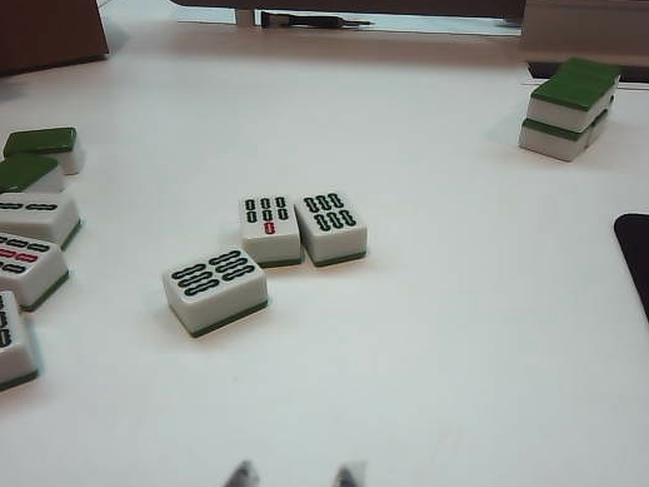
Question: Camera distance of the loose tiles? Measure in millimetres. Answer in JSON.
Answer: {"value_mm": 320}

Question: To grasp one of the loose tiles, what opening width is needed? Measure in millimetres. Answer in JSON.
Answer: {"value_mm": 31}

